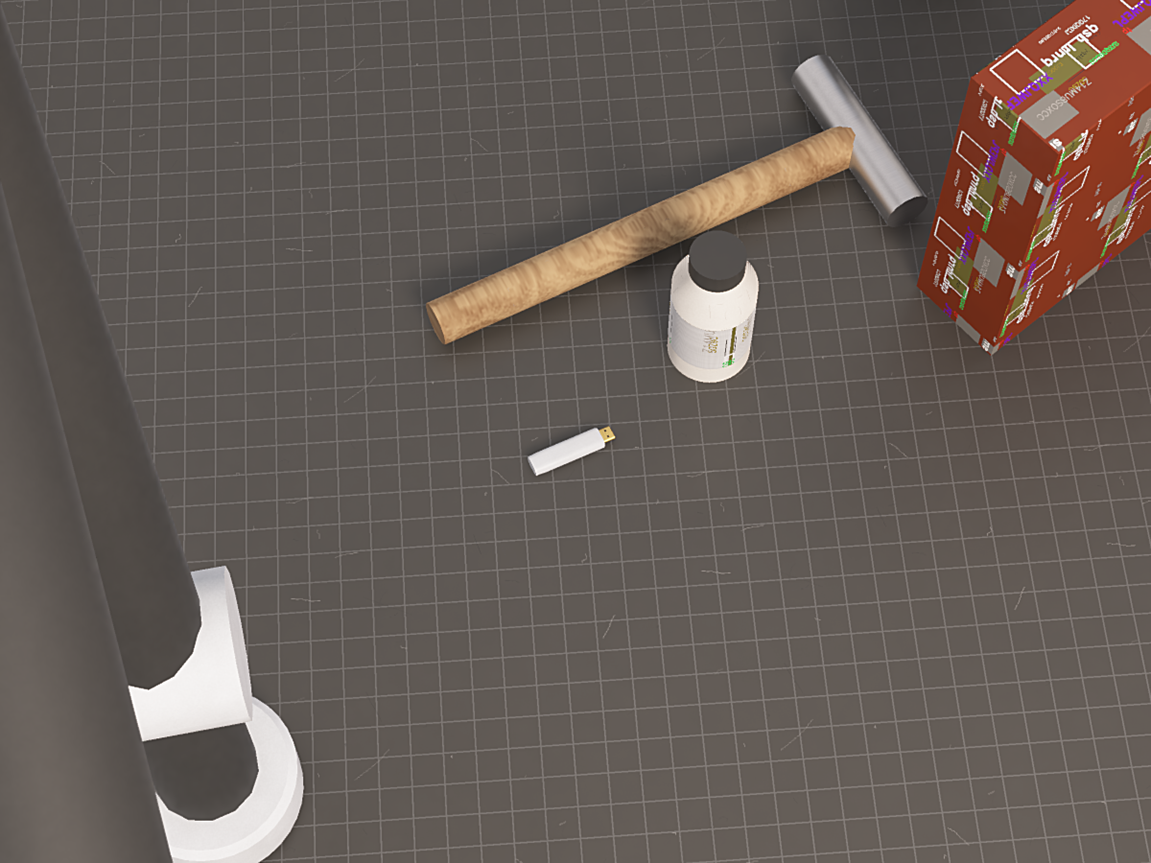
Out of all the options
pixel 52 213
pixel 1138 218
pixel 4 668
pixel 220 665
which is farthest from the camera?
pixel 1138 218

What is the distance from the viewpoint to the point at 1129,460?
120.7 centimetres

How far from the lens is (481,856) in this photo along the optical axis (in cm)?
110.7

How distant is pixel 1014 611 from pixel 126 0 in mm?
641

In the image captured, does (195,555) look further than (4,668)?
Yes

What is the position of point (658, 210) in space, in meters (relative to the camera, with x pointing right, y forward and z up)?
(0.046, 1.251, 0.124)

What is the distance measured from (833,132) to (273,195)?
0.323 meters

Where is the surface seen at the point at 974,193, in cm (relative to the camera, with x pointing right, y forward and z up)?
(20.5, 114.4, 12.2)

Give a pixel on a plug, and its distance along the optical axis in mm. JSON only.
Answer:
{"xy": [570, 450], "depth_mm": 1202}

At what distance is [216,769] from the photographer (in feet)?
3.366

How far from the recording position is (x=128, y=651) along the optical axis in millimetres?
899

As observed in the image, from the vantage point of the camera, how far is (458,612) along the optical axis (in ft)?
3.828

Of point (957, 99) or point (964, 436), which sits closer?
point (964, 436)

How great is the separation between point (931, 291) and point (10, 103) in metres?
0.697

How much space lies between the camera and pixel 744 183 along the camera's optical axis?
4.129 ft

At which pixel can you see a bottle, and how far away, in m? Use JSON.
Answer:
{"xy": [712, 308], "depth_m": 1.165}

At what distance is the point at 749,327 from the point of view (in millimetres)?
1197

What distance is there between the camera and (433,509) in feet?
3.917

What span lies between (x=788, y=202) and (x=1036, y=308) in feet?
0.509
